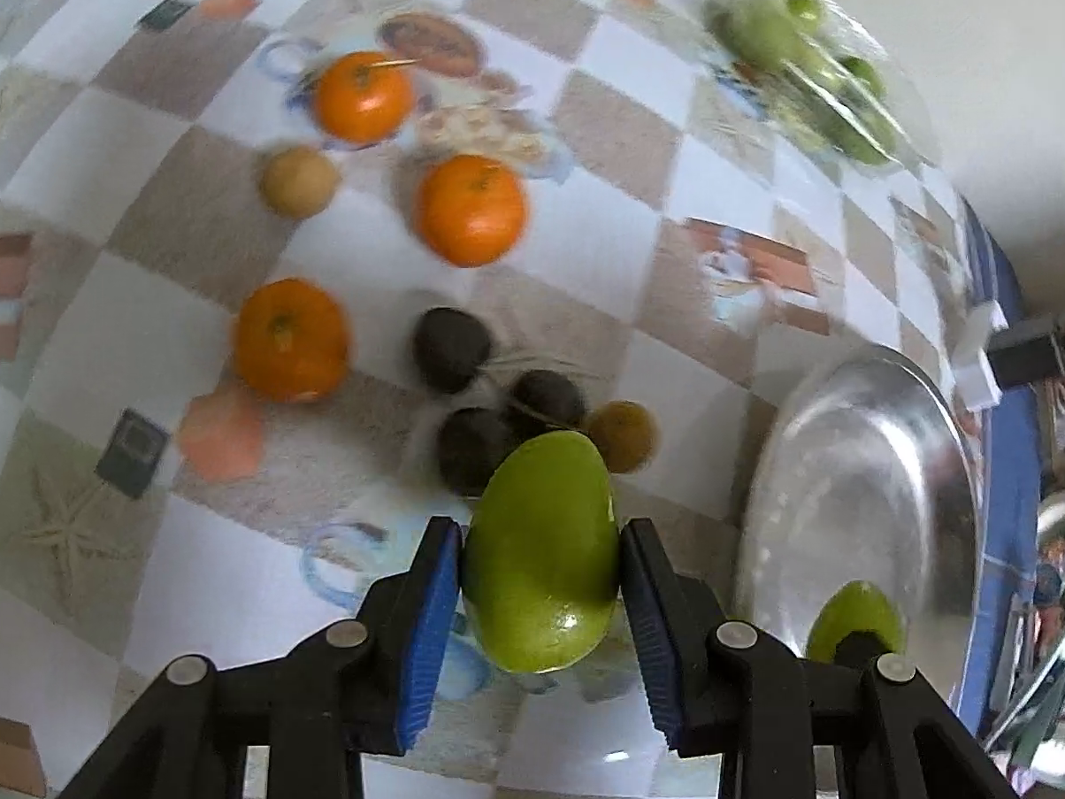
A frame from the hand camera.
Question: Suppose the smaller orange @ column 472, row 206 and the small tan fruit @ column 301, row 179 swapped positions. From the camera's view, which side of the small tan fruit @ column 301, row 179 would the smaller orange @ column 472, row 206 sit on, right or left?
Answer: left

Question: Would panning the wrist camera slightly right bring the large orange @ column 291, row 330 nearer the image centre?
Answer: no

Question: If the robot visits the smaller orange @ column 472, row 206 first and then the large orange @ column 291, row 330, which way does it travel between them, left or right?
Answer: left

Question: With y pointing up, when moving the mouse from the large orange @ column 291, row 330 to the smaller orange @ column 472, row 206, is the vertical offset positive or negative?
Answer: positive

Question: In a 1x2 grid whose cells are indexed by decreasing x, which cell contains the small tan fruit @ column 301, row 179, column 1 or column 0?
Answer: column 1

